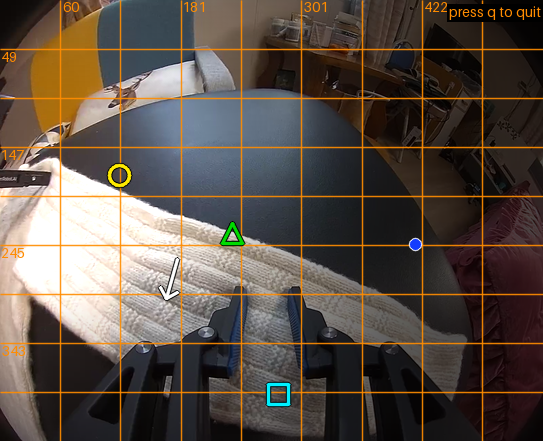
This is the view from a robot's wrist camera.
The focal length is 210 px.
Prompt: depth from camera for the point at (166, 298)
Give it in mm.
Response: 119

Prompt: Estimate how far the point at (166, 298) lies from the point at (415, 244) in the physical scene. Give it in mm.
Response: 217

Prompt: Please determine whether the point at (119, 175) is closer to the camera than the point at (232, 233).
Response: no

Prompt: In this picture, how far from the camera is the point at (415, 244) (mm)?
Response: 168

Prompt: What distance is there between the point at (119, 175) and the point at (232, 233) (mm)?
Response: 145

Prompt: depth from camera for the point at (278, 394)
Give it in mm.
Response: 96

